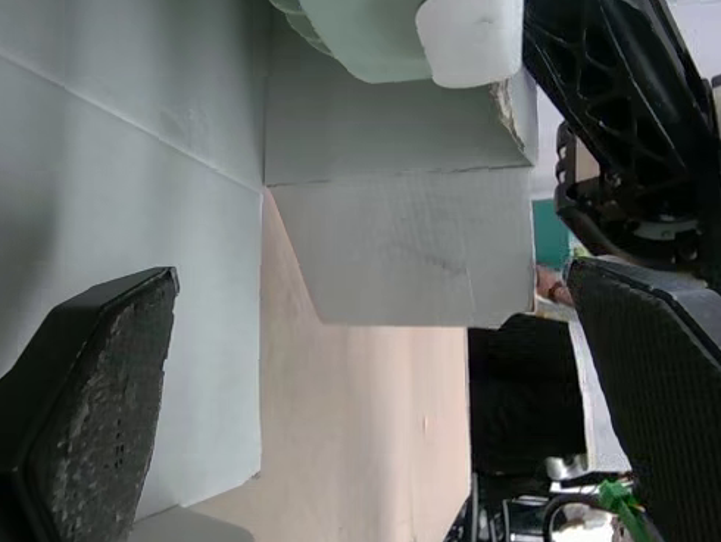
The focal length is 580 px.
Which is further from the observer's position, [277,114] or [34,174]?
[277,114]

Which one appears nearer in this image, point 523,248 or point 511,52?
point 511,52

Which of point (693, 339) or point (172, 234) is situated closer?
point (693, 339)

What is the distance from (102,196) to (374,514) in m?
0.227

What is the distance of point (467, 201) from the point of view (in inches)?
6.20

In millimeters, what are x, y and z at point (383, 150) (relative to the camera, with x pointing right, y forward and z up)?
(6, 158, 33)

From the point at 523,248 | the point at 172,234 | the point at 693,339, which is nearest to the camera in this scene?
the point at 693,339

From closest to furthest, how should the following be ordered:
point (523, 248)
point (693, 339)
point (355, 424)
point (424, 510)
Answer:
1. point (693, 339)
2. point (523, 248)
3. point (355, 424)
4. point (424, 510)

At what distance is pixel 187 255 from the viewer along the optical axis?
138 millimetres

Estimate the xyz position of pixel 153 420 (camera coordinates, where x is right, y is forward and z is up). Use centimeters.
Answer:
(-3.2, 8.9, -2.3)

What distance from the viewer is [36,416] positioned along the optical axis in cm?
5.9

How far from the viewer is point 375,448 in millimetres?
291

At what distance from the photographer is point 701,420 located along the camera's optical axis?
0.068 metres

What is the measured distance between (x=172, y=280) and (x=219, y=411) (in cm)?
6.0

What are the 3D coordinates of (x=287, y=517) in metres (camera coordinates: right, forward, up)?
(-0.024, 0.194, -0.081)

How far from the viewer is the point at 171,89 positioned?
0.437 ft

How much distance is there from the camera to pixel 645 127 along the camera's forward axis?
0.136 m

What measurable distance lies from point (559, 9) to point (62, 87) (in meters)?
0.102

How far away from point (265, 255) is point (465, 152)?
7.1 cm

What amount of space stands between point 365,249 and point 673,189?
8.7 cm

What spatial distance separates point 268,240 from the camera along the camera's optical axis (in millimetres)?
184

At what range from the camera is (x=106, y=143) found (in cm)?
11.3
